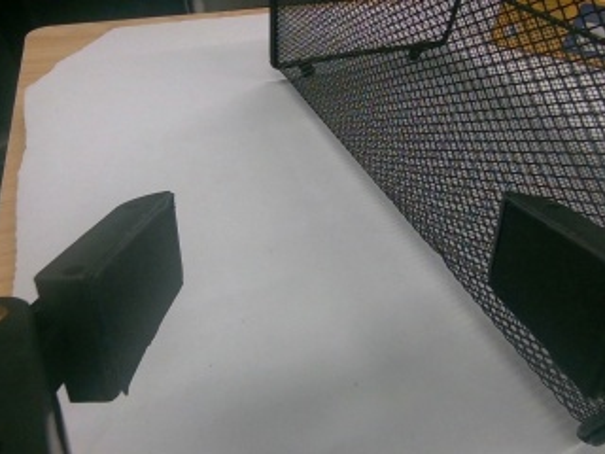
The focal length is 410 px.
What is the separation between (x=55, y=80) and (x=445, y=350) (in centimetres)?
33.8

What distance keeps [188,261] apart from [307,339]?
7.0cm

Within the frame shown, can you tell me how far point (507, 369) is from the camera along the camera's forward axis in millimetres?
164

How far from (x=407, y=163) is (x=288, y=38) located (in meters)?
0.15

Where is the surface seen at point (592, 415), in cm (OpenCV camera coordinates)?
(10.4, 6.8, 14.4)

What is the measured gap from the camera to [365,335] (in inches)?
6.81

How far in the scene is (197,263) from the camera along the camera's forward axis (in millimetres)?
198

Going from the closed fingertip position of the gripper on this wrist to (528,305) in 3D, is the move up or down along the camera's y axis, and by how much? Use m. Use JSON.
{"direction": "down", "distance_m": 0.022}

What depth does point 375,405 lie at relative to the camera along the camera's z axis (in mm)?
152

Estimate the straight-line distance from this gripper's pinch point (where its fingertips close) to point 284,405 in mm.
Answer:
84

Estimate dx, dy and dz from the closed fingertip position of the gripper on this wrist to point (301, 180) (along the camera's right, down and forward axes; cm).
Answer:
(-0.7, -2.3, 13.8)

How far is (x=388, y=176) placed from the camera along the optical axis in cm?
24.9

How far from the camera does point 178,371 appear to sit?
0.16 metres

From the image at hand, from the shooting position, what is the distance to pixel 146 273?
88 millimetres

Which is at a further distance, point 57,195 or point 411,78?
point 411,78

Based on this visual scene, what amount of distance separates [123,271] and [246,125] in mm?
222

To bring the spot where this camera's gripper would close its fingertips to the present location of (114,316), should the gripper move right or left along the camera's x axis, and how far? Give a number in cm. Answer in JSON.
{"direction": "left", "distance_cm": 4.1}

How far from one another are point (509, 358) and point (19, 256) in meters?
0.23

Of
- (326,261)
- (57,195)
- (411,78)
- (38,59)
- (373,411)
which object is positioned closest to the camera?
(373,411)

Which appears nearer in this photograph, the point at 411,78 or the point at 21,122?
the point at 21,122

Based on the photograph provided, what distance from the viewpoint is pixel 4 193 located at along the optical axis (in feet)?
0.78

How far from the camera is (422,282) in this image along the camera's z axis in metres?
0.19

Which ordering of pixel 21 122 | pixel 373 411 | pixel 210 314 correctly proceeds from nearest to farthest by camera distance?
pixel 373 411
pixel 210 314
pixel 21 122

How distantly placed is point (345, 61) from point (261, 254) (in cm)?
22.7

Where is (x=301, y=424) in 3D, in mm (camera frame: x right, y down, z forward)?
(0, 71, 147)

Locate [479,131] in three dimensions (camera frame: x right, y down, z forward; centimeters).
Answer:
(12.7, -6.9, 29.2)

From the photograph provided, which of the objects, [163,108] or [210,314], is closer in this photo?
[210,314]
